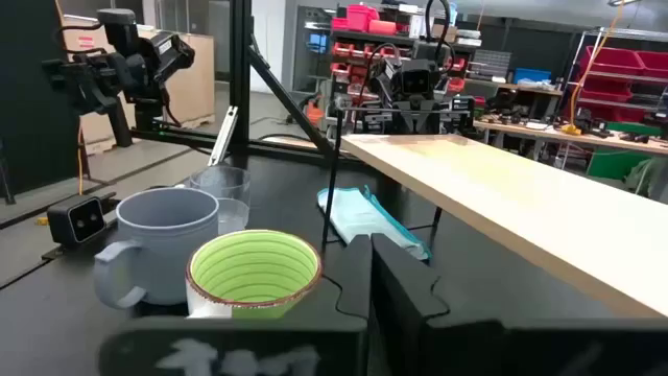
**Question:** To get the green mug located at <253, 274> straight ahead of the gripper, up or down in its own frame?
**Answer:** Down.

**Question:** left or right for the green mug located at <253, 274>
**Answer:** Left.

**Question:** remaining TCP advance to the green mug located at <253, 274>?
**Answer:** Approximately 0.131 meters.

